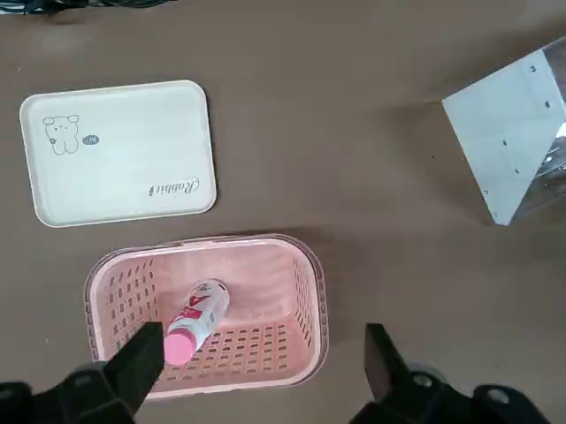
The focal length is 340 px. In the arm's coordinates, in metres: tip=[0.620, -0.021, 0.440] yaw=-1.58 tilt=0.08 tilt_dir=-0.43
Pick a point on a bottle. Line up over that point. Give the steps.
Bottle: pixel (195, 322)
Going straight down, the gripper lands at: (274, 245)
Error right in the picture ≈ -0.098 m
Error up in the picture ≈ -0.098 m
Picture right, in the arm's axes = (cos(yaw), sin(yaw)) = (cos(-1.58), sin(-1.58)) = (-0.009, -1.000)
Picture up, in the arm's axes = (-sin(yaw), cos(yaw)) = (1.000, -0.009)
Move = error right * picture right + error up * picture up = -0.098 * (-0.009, -1.000) + (-0.098) * (1.000, -0.009) = (-0.097, 0.099) m
Target = tip + move = (0.620, -0.021) + (-0.097, 0.099) = (0.523, 0.078) m
Distance to move = sqrt((-0.097)^2 + 0.099^2) = 0.139 m
Lined up already (within 0.02 m)? 0.139 >= 0.02, so no
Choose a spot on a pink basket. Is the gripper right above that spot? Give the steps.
Pink basket: pixel (270, 340)
Going straight down, the gripper lands at: (274, 245)
Error right in the picture ≈ -0.008 m
Error up in the picture ≈ -0.167 m
Picture right, in the arm's axes = (cos(yaw), sin(yaw)) = (cos(-1.58), sin(-1.58)) = (-0.009, -1.000)
Picture up, in the arm's axes = (-sin(yaw), cos(yaw)) = (1.000, -0.009)
Move = error right * picture right + error up * picture up = -0.008 * (-0.009, -1.000) + (-0.167) * (1.000, -0.009) = (-0.167, 0.010) m
Target = tip + move = (0.620, -0.021) + (-0.167, 0.010) = (0.453, -0.011) m
Distance to move = sqrt((-0.167)^2 + 0.010^2) = 0.167 m
Lined up (within 0.02 m)? 0.167 >= 0.02, so no
